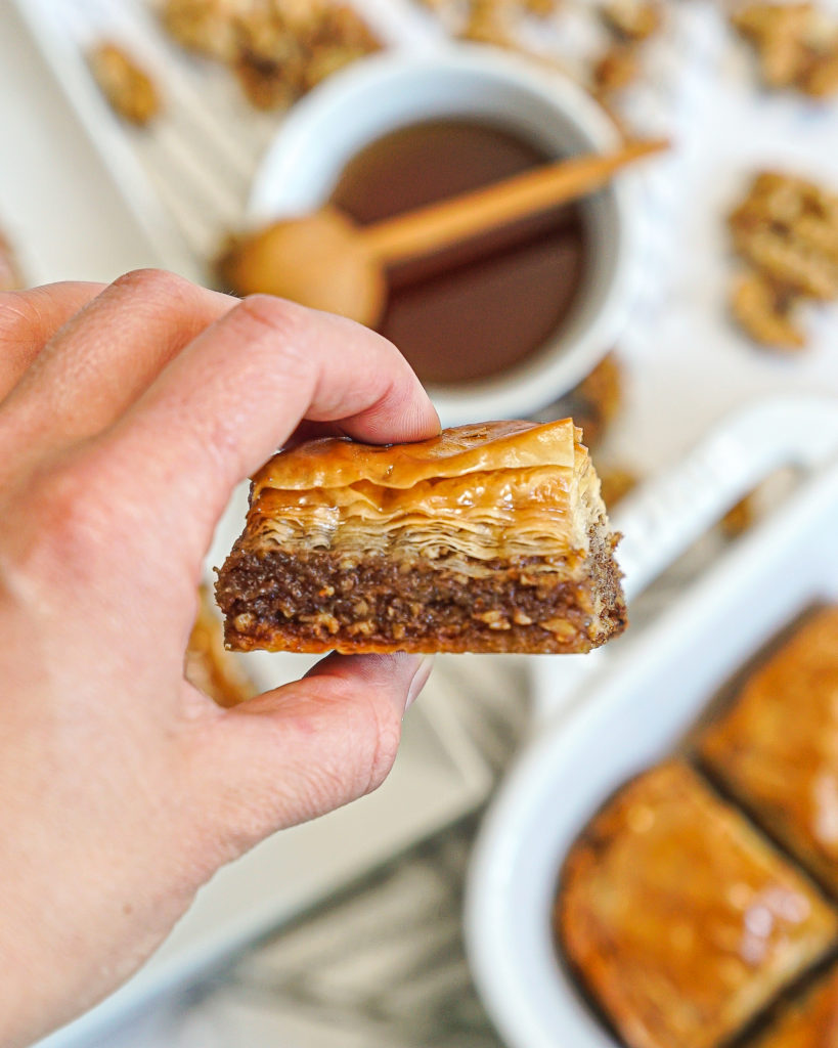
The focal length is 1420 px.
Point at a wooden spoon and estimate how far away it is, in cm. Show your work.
Location: (366, 251)
Endpoints: (231, 289), (665, 146)
Span in pixels = sqrt((665 - 231)^2 + (289 - 146)^2) = 457 px
Physical span: about 11.6 cm
Distance = focal length * physical span / span in pixels = 1420 * 11.6 / 457 = 36.0 cm
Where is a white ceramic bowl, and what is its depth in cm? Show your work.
Location: (510, 107)
Endpoints: (349, 68), (616, 338)
Span in pixels = sqrt((616 - 349)^2 + (338 - 68)^2) = 380 px
Physical span: about 9.7 cm
Distance = focal length * physical span / span in pixels = 1420 * 9.7 / 380 = 36.2 cm
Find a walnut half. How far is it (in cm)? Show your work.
Location: (124, 83)
Endpoints: (96, 45), (150, 120)
Span in pixels = sqrt((150 - 96)^2 + (120 - 45)^2) = 92 px
Physical span: about 2.5 cm
Distance = focal length * physical span / span in pixels = 1420 * 2.5 / 92 = 38.6 cm
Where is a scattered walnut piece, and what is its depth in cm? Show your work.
Location: (214, 659)
Endpoints: (201, 587), (229, 705)
Span in pixels = sqrt((229 - 201)^2 + (705 - 587)^2) = 121 px
Physical span: about 3.0 cm
Distance = focal length * physical span / span in pixels = 1420 * 3.0 / 121 = 35.2 cm
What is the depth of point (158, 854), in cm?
22.5
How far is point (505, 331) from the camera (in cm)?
36.9
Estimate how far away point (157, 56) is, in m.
0.400
